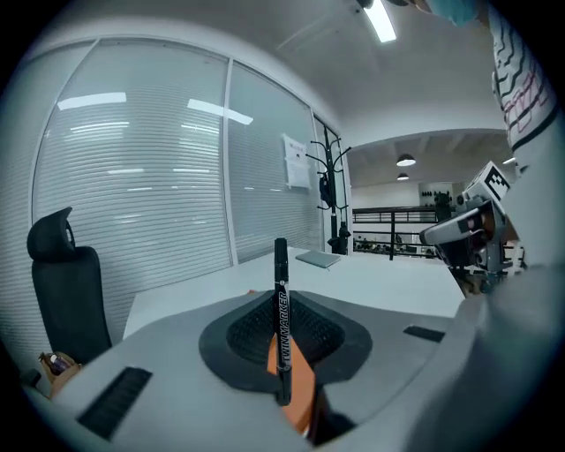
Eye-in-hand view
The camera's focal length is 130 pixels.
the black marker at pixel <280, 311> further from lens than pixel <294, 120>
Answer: no
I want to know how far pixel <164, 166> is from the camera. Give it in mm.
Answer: about 488mm
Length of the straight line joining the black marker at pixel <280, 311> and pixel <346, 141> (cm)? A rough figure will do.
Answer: about 287cm
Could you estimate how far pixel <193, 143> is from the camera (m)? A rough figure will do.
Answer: about 0.58m
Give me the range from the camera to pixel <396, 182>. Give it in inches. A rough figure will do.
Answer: about 139in
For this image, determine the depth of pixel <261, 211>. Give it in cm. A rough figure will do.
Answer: about 92cm
